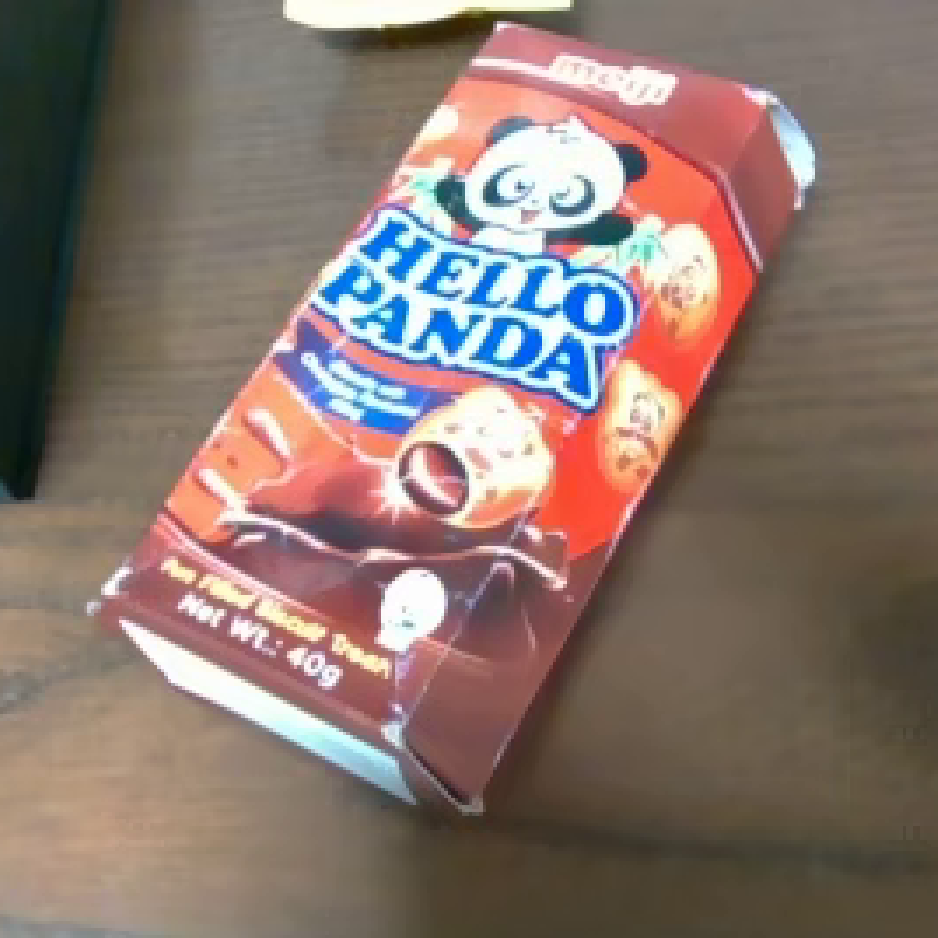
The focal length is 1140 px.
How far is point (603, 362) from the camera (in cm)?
18.8
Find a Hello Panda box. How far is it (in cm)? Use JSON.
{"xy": [456, 397], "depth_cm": 18.7}
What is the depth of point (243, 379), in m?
0.244
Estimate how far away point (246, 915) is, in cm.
20.2
